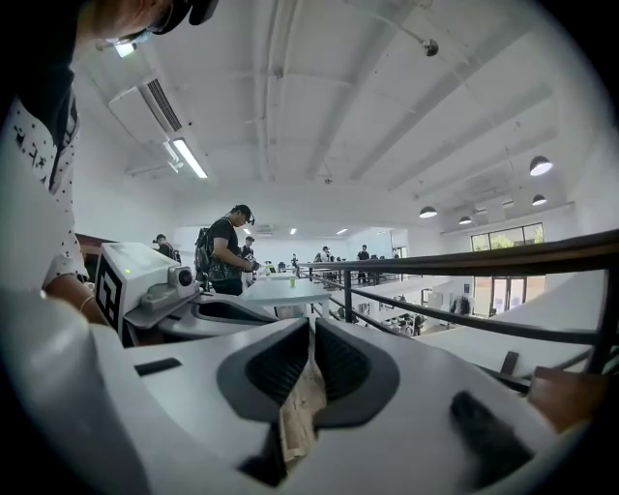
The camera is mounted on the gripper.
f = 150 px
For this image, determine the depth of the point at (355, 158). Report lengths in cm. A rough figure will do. Roughly 362 cm.
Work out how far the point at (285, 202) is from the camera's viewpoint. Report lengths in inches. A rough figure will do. Roughly 170 in.
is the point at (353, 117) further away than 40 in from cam Yep.
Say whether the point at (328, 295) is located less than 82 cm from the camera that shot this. Nope.
